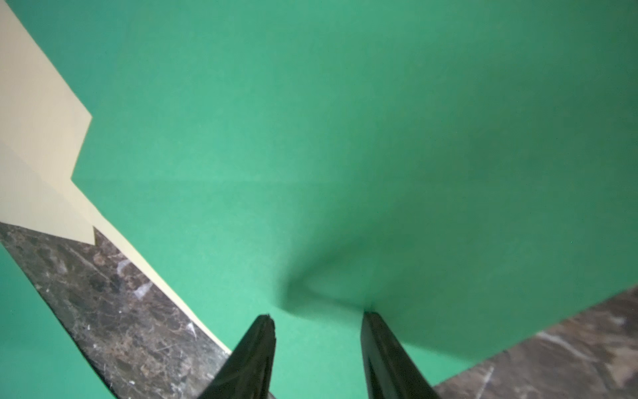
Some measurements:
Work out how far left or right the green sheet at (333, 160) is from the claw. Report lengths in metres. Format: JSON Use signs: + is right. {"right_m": 0.006}
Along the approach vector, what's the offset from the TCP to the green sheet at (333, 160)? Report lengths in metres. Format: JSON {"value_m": 0.019}
